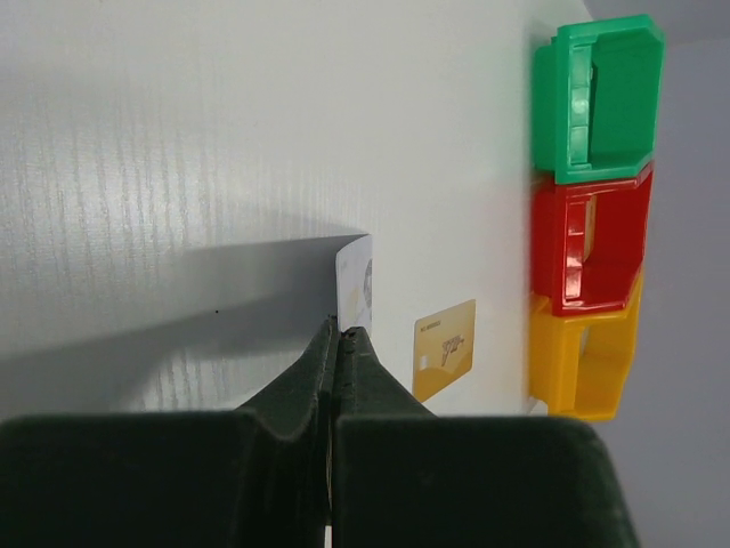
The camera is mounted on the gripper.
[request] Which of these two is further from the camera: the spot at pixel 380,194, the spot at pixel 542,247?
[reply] the spot at pixel 542,247
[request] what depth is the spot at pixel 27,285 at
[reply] 4.1 inches
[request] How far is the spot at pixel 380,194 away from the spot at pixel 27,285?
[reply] 5.8 inches
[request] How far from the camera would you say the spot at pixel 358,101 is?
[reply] 7.6 inches
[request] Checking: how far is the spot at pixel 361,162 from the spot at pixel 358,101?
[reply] 1.0 inches
